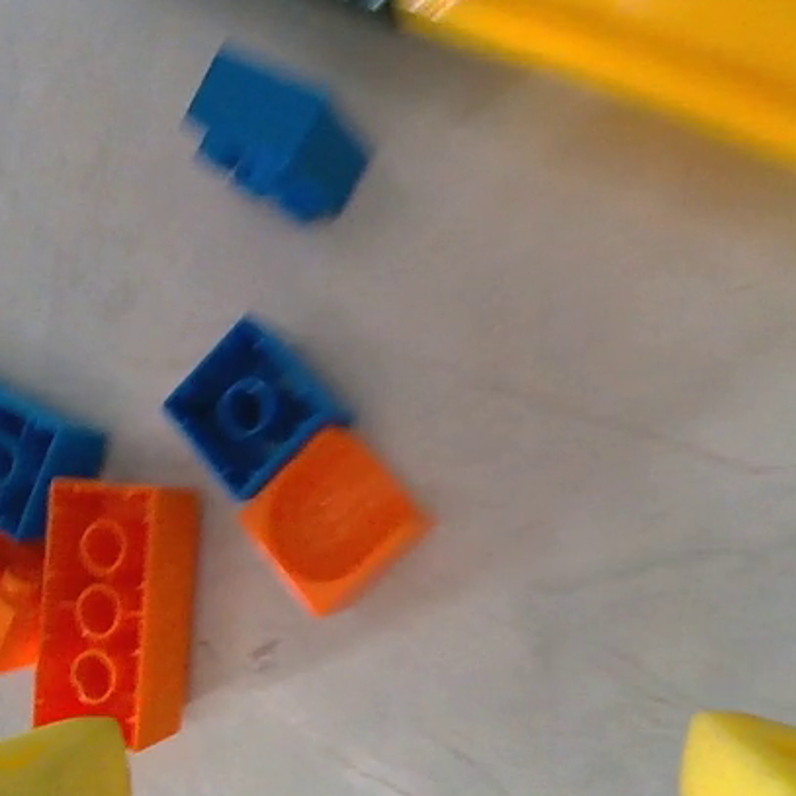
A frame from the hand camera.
- Which way must you shift to be aligned with the blue square brick at pixel (247,405): left or right?
- Left.
- In 3D, how far are the fingertips from the long orange brick at pixel (116,605)?
- 11.8 cm.
- From the gripper's perspective, how far above or below its aim is the blue square brick at pixel (247,405)?
- 0.4 cm up.
- Along the gripper's pointing direction, how far is the fingertip plane from the blue square brick at pixel (247,405)?
- 10.4 cm.
